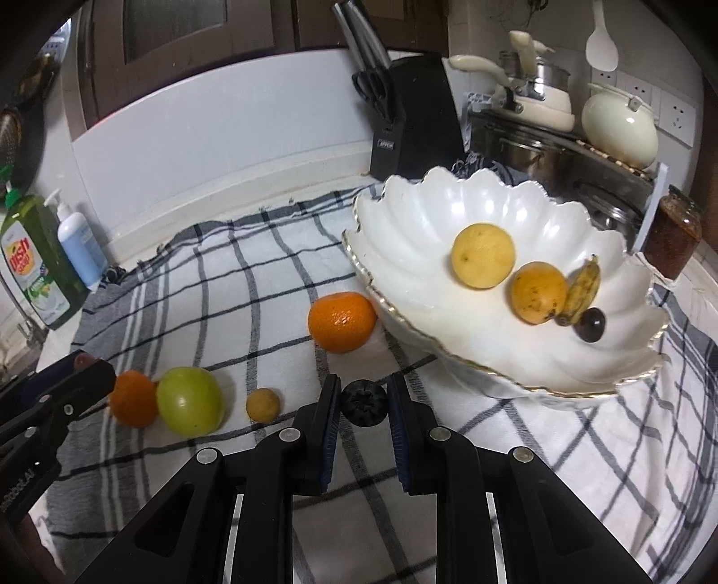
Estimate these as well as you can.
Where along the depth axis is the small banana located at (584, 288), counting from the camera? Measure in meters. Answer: 0.185
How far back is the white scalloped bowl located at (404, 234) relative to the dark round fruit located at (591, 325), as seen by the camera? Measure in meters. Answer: 0.096
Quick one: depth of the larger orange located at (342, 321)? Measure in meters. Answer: 0.181
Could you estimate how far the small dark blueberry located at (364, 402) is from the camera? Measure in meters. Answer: 0.113
